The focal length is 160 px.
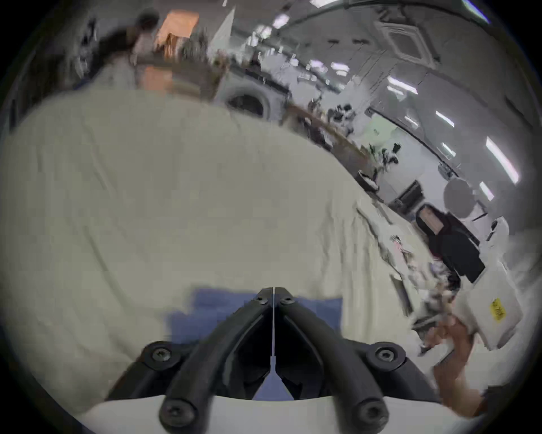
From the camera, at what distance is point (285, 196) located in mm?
399

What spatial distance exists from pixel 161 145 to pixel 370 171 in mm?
4547

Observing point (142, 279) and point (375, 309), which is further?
point (375, 309)

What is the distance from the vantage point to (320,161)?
79.4 cm

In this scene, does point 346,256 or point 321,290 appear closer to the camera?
point 321,290

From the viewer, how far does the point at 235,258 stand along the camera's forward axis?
23.2cm

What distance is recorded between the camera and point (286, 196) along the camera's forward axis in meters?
0.40

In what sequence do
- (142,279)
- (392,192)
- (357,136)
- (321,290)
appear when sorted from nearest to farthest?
(142,279) → (321,290) → (392,192) → (357,136)

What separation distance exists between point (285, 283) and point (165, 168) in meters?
0.30

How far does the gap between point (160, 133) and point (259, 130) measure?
17.22 inches

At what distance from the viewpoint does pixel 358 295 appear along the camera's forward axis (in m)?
0.30

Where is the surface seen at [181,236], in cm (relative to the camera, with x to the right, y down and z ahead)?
(-12.7, 2.8, 20.5)

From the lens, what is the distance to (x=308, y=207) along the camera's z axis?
0.42m

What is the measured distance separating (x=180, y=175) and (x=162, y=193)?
0.06 meters

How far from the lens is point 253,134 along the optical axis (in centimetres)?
58.2

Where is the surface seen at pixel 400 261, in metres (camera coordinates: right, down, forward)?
(0.509, 0.173, 0.482)

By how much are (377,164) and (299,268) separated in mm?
4281

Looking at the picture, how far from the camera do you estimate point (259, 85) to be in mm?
1036

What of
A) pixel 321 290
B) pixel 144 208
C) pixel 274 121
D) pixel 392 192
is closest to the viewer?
pixel 144 208

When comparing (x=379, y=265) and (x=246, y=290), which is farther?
(x=379, y=265)

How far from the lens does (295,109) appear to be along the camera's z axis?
1.31 meters

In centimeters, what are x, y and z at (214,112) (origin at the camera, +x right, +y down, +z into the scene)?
(-24.3, -44.5, 56.5)

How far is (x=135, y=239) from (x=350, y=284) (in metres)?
0.41
